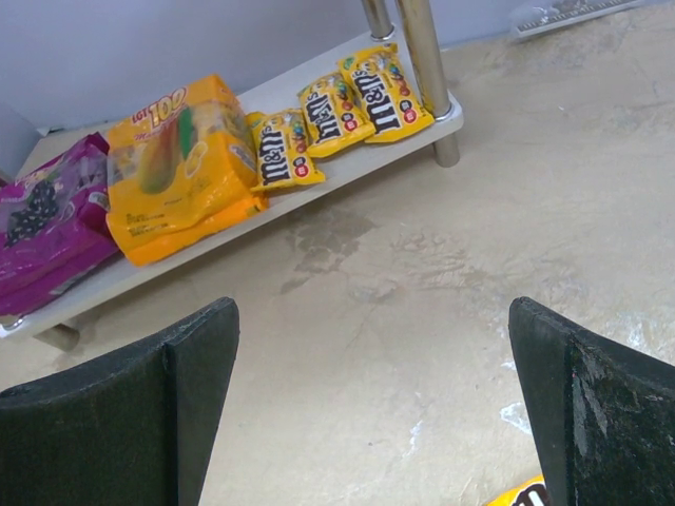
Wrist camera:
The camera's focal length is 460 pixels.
(1) Give me the depth of the metal post seen at x=424, y=64.
A) 376 mm
B) 737 mm
Solution: A
(2) Depth-wise, which is further back, the spot at x=583, y=264 or the spot at x=161, y=435?
A) the spot at x=583, y=264
B) the spot at x=161, y=435
Solution: A
(3) Is the spot at x=103, y=231 nearer the camera than the spot at x=398, y=426, or is it the reverse?
A) the spot at x=398, y=426
B) the spot at x=103, y=231
Solution: A
(4) whats closer to the camera the spot at x=580, y=310 or the spot at x=349, y=237
A) the spot at x=580, y=310
B) the spot at x=349, y=237
Solution: A
